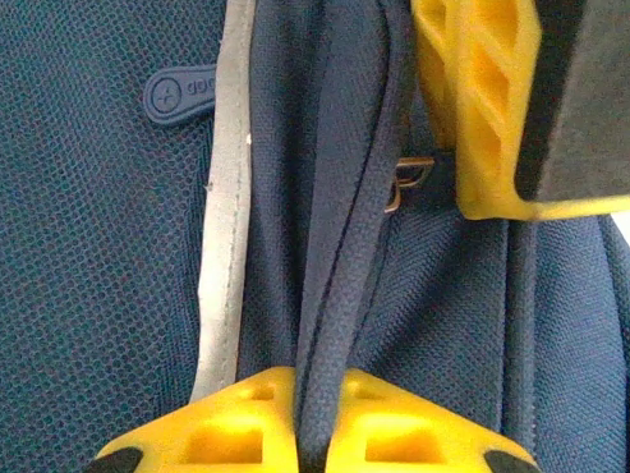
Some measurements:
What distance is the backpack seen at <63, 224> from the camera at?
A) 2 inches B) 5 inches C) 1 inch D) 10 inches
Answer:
B) 5 inches
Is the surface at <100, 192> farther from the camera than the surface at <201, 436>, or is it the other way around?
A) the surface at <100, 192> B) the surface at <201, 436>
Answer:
A) the surface at <100, 192>
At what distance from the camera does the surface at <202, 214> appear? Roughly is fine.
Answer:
4 inches
